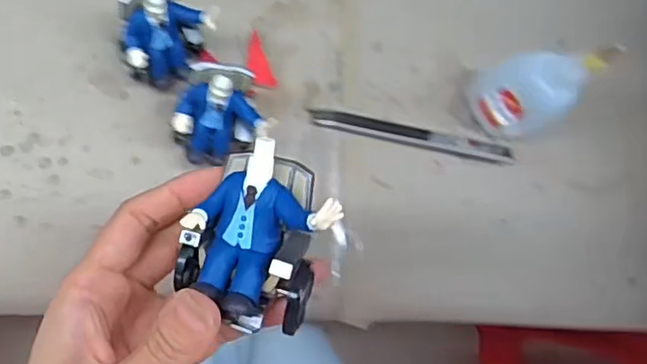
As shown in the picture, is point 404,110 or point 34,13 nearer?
point 34,13

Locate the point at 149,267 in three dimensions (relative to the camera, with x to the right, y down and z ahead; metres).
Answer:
(-0.070, 0.035, 0.241)

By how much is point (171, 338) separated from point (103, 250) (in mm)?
47

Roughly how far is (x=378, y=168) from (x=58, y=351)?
242 millimetres

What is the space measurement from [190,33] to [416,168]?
16.3 centimetres

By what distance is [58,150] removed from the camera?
1.133 ft

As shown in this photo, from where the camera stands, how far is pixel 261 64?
0.387 meters

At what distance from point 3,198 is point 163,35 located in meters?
0.134

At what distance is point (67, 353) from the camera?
0.203 meters

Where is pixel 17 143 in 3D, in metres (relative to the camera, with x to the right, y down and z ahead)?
(-0.182, -0.023, 0.338)

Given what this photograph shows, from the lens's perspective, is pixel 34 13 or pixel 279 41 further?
pixel 279 41

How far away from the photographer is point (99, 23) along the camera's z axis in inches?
14.25

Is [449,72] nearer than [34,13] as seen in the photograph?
No

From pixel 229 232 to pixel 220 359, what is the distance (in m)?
0.310

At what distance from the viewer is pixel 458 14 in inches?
17.13

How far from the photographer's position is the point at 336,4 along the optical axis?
41.4 cm

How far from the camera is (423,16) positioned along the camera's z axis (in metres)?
0.428

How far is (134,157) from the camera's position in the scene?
0.357m

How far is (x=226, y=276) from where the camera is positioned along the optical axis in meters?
0.216

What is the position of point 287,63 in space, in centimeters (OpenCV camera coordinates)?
(-2.5, -7.5, 39.7)

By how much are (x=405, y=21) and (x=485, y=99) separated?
7.1cm
